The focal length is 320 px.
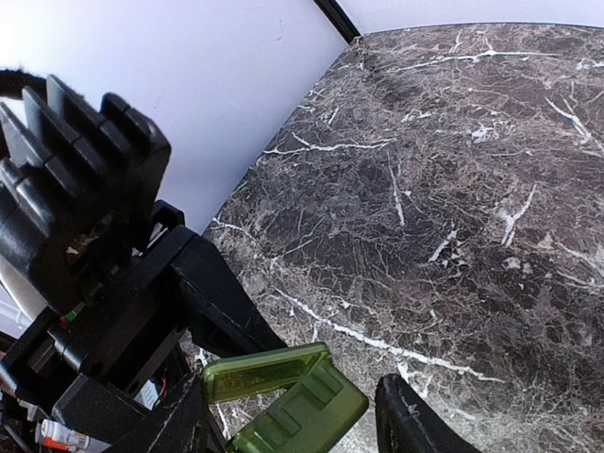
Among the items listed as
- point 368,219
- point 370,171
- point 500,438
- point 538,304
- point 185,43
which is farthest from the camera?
point 185,43

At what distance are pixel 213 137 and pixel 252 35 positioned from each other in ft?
0.74

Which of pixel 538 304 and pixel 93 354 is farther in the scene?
pixel 538 304

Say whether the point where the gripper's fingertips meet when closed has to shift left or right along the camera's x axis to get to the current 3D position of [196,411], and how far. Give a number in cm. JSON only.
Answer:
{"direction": "left", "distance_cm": 2.8}

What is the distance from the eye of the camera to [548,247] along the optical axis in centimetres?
21.2

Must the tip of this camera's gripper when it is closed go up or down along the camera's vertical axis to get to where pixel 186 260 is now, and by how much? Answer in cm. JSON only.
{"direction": "up", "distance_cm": 3.9}

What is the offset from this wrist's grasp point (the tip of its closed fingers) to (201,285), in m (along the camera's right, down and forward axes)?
(-0.034, -0.030, 0.022)

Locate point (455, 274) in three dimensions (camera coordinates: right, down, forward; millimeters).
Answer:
(145, 42, 262)

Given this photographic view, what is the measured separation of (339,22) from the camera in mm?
643

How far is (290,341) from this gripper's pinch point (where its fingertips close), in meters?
0.26

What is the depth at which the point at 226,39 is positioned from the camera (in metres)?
0.55

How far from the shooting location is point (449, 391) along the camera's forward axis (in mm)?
213

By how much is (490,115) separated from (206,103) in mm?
486

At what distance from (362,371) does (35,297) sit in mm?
265

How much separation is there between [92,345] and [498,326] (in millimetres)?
265

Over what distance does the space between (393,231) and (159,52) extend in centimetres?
50.2

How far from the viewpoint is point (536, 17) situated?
326 millimetres

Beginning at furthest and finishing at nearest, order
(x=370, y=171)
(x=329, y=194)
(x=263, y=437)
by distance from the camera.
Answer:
1. (x=329, y=194)
2. (x=370, y=171)
3. (x=263, y=437)

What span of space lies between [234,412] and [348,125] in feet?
1.41

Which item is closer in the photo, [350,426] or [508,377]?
[350,426]

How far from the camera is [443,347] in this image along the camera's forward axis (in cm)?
23.6

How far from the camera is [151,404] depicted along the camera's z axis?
1.387 ft

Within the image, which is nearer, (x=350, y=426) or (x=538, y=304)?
(x=350, y=426)

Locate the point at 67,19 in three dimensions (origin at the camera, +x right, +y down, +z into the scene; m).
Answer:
(-0.388, -0.358, 0.382)

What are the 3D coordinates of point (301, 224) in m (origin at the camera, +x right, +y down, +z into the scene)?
(0.011, -0.004, 0.432)

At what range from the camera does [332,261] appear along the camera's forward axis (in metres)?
0.36

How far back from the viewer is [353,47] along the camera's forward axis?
0.61 meters
